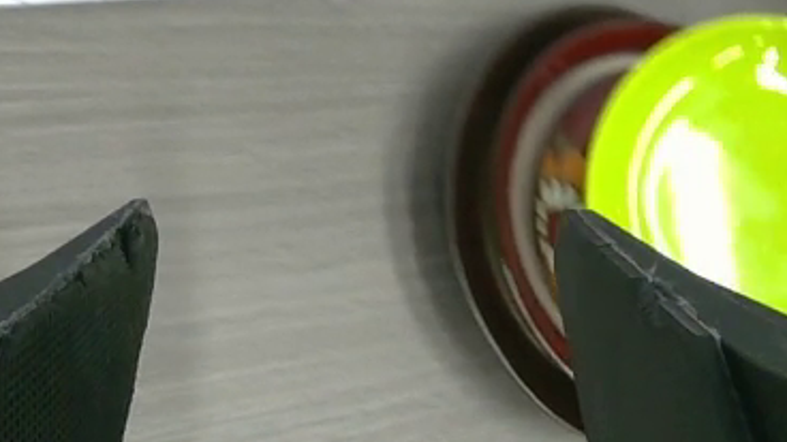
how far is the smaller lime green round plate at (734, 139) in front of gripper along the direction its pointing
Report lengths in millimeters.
~138 millimeters.

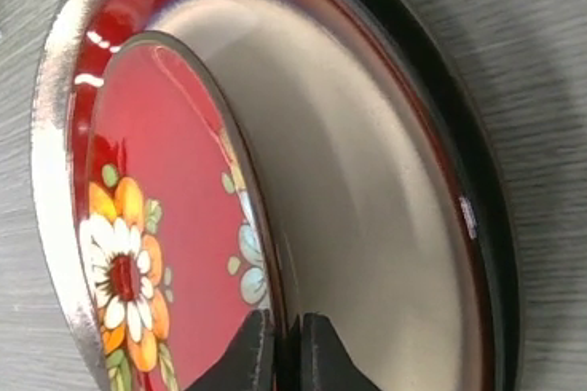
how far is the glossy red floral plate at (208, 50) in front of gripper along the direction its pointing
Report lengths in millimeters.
~77 millimeters.

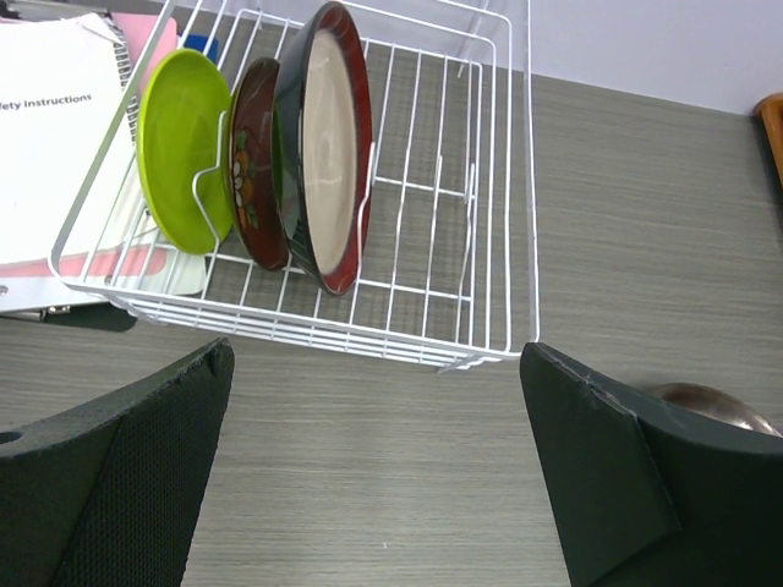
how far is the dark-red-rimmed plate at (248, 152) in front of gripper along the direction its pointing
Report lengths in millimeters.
~181 millimeters.

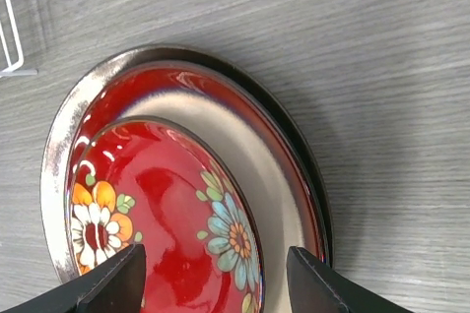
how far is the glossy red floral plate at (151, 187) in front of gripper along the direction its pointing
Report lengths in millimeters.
~72 millimeters.

